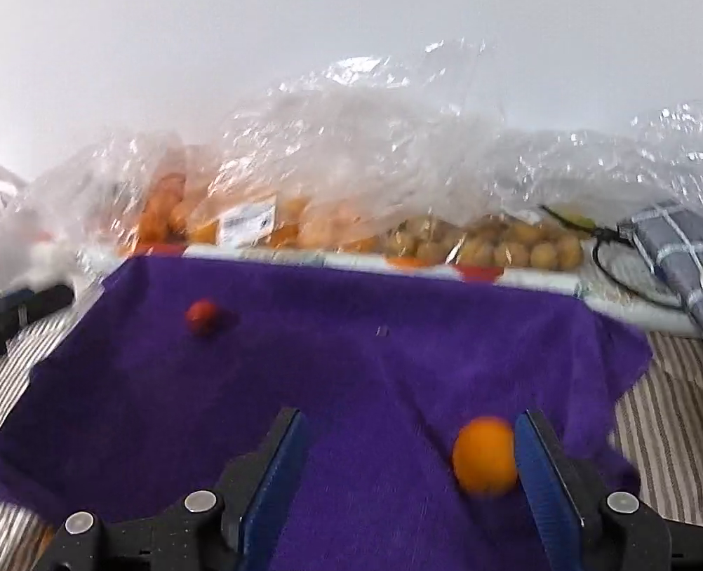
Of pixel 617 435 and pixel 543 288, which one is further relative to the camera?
pixel 543 288

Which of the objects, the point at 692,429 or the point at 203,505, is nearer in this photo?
the point at 203,505

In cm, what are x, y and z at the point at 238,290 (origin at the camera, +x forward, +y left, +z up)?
(29.6, 7.9, -0.3)

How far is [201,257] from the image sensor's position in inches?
12.18

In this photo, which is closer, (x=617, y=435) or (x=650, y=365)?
(x=617, y=435)

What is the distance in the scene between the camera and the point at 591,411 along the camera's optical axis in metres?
0.17

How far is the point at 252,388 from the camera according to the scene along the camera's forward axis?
24.8cm

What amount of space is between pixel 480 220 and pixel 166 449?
26.4 cm

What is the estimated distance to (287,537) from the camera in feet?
0.57

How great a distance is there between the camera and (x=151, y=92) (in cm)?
40.2

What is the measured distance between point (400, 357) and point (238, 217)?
197 millimetres

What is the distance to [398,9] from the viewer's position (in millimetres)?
306

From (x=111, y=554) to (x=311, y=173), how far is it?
0.32 metres

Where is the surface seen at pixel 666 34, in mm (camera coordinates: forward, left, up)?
(247, -256, 222)

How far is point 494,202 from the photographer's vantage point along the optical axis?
30.4cm

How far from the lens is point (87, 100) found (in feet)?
1.39

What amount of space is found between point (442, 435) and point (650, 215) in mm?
225
